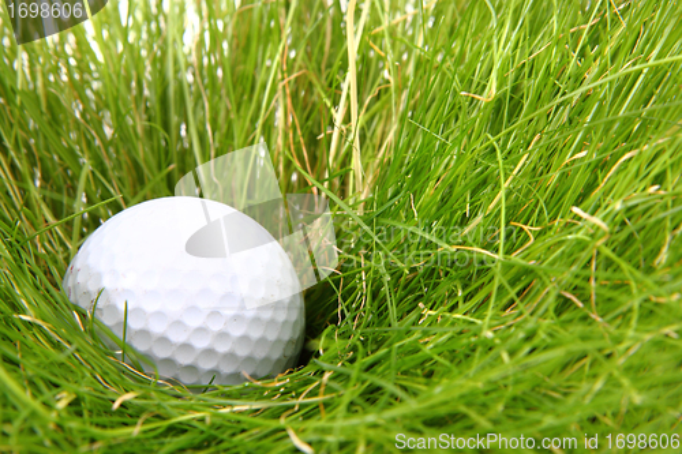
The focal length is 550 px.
I'm wondering whether the golf ball at pixel (191, 295) is less wide than 3 inches.
yes
At what distance from the camera does the golf ball at pixel (191, 295) appear? Roughly is fine. Reply in plain English.
About 4 inches.
